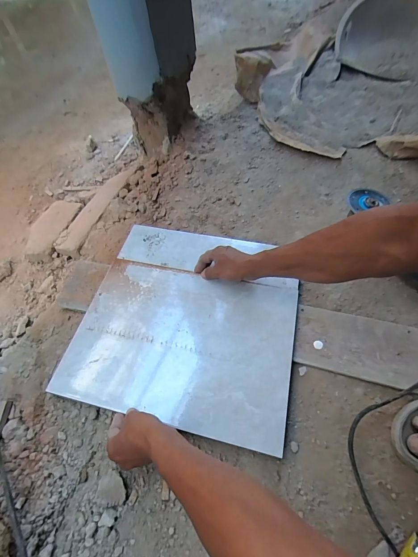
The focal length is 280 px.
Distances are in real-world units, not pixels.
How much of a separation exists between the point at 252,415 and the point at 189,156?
2.256 feet

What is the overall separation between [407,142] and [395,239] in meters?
0.63

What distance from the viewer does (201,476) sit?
0.908 ft

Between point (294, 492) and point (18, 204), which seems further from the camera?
point (18, 204)

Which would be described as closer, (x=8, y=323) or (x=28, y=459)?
(x=28, y=459)

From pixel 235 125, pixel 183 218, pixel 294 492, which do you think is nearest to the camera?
pixel 294 492

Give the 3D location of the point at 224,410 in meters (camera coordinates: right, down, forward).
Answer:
(0.024, 0.210, 0.450)

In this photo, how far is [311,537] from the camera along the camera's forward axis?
21.6 centimetres

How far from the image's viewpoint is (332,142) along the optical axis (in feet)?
2.74

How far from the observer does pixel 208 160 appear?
80.9 cm

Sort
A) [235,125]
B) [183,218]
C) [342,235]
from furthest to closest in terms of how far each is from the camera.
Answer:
[235,125] > [183,218] > [342,235]

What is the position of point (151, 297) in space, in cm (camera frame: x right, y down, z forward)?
(-11.5, 3.9, 56.9)

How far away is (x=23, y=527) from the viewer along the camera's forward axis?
402mm

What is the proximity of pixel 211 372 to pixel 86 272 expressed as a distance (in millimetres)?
363

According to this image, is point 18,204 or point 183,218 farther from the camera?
point 18,204

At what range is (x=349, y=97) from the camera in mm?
1007

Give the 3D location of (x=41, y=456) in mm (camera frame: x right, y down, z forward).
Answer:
(-269, 287, 457)

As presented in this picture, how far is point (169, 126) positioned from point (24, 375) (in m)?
0.72

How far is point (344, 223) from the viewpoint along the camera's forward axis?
0.38 metres

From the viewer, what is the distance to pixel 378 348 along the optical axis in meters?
0.51

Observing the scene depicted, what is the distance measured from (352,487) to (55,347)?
1.829 ft

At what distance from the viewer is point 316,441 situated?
1.473 ft

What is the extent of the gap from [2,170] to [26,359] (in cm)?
91.6
